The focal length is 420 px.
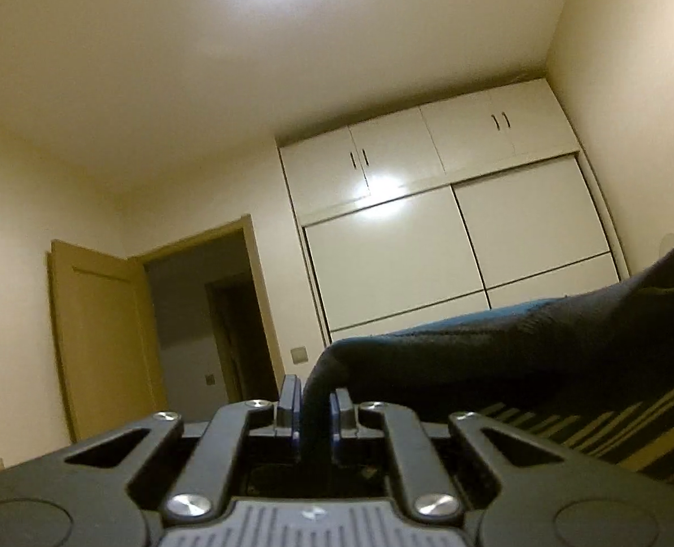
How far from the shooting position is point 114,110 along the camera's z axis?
6.105ft

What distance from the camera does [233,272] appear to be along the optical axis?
9.576 ft

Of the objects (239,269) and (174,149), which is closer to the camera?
(174,149)

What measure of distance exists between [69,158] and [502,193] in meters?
2.502

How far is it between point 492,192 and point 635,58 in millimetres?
1091

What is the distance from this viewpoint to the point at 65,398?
1704 millimetres

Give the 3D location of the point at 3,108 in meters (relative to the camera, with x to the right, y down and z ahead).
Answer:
(-1.660, -0.853, 1.485)

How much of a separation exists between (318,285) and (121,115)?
1429mm

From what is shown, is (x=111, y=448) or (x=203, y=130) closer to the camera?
(x=111, y=448)

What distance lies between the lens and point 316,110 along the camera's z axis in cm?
233.6

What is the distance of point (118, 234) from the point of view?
2.555 meters

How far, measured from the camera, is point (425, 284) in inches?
84.59

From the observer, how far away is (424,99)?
2.385m

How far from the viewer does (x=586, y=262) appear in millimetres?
1979

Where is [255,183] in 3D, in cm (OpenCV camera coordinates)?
(-48.3, -53.6, 242.1)

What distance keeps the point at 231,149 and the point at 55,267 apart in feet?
4.206

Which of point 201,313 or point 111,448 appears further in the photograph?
point 201,313
